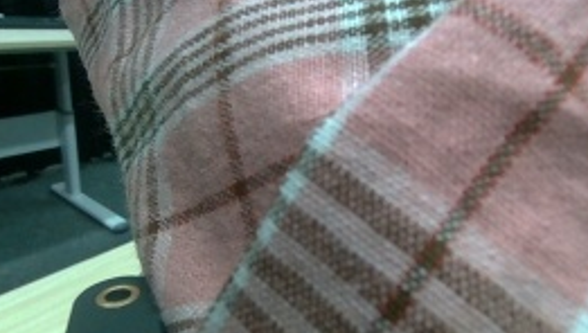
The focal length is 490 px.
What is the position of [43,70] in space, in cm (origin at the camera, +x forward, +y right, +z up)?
(209.0, -101.8, 39.2)

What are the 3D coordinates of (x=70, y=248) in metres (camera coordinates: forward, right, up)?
(1.838, -0.805, -0.300)

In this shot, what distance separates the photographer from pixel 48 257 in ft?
5.811

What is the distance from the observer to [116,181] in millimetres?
2423

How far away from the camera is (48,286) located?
0.492 m

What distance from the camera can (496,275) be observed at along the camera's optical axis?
4.8 centimetres

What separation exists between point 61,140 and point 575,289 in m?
2.249

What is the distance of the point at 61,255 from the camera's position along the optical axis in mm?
1795

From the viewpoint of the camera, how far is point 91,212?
6.691 feet

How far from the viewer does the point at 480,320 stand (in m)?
0.047

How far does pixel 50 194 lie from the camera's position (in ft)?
7.288

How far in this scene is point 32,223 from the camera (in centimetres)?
198.6

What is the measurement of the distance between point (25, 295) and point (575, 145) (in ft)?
1.730

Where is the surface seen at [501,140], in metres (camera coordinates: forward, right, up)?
(0.051, 0.022, 0.003)
